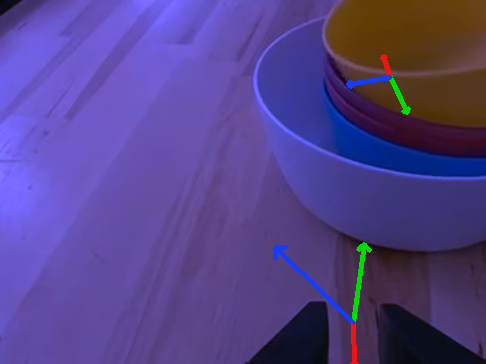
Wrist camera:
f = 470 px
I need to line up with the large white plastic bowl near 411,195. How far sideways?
2.6 centimetres right
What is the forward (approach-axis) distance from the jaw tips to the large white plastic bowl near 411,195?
7.9 centimetres
